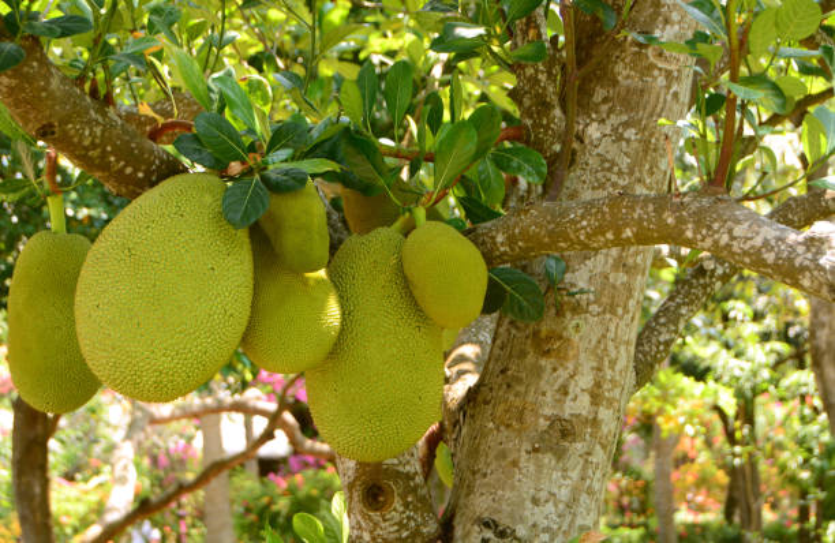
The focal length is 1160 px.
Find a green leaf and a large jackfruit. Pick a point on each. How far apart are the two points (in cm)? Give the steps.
Green leaf: at (399, 90), depth ≈ 213.2 cm
Large jackfruit: at (377, 356), depth ≈ 196.5 cm
Gap across the image ≈ 47.8 cm
Depth gap = 213.2 - 196.5 = 16.7 cm
Total distance = √(gap across the image² + depth gap²) = √(47.8² + 16.7²) = 50.6 cm
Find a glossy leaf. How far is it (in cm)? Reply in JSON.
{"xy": [244, 202], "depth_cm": 184.2}
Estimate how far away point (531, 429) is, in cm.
219.3
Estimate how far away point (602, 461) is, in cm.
222.2
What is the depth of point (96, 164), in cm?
188.2
